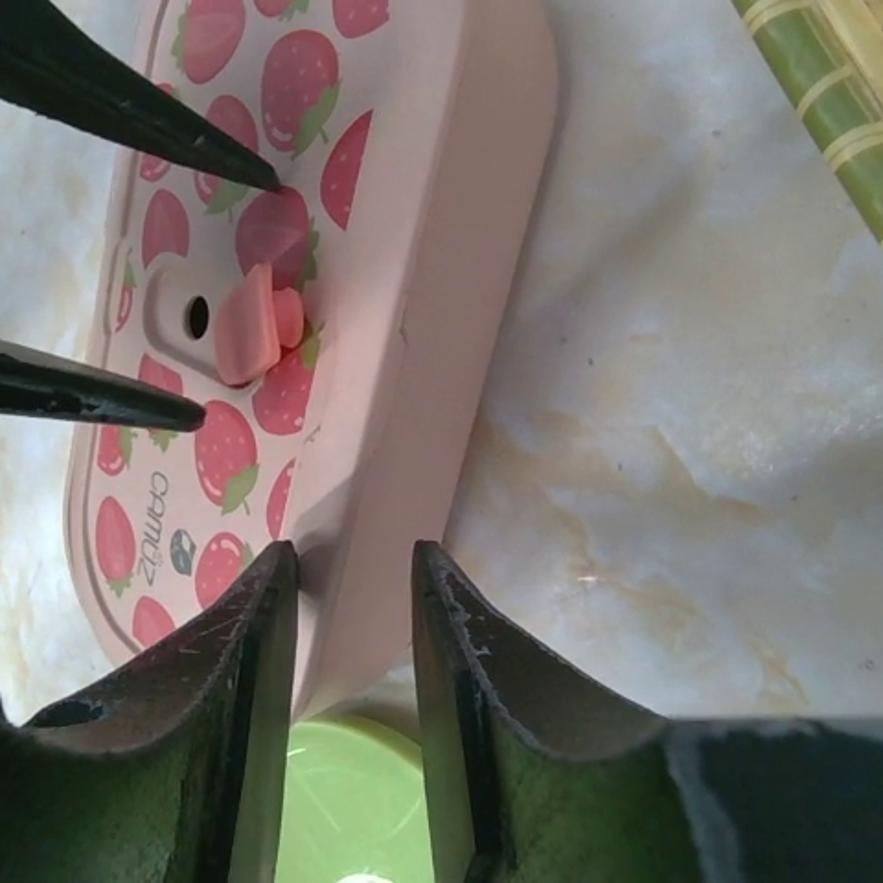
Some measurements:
Direction to move the gripper sideways, toward the strawberry-print lid: left.
the location of the pink strawberry-print container at column 385, row 92 relative to the strawberry-print lid at column 271, row 65, in camera left/right, up/down, forward/back: 2.2 centimeters right, 1.4 centimeters down and 2.0 centimeters back
